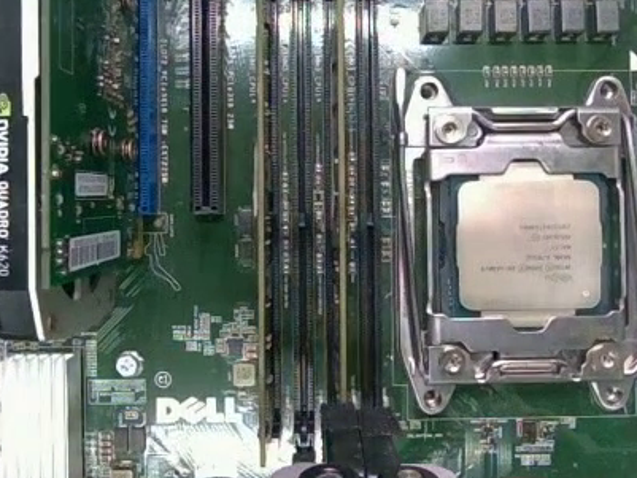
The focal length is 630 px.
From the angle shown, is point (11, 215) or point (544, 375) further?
point (544, 375)

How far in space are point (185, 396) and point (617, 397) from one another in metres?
0.133

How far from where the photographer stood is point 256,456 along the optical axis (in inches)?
7.81

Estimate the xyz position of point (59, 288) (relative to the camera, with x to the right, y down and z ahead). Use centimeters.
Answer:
(-5.6, 1.1, 13.7)

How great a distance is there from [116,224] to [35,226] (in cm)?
3.9

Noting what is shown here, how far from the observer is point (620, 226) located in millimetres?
190

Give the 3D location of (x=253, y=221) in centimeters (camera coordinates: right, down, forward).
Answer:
(-2.0, -0.6, 19.3)

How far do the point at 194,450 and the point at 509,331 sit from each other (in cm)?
10.2

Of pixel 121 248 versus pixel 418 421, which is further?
pixel 418 421

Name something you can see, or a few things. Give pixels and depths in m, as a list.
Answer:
- graphics card [15,167]: 0.123 m
- motherboard [199,410]: 0.197 m
- processor chip [531,251]: 0.188 m

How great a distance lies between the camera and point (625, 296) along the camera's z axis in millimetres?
191

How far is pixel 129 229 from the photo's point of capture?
17.4cm

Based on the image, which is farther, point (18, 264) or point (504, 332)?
point (504, 332)

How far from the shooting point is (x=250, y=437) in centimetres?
19.8

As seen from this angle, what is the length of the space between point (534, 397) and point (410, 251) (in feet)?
0.196

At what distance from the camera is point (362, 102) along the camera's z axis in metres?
0.191

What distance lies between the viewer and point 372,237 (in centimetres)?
19.3

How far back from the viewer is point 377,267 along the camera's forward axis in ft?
0.634
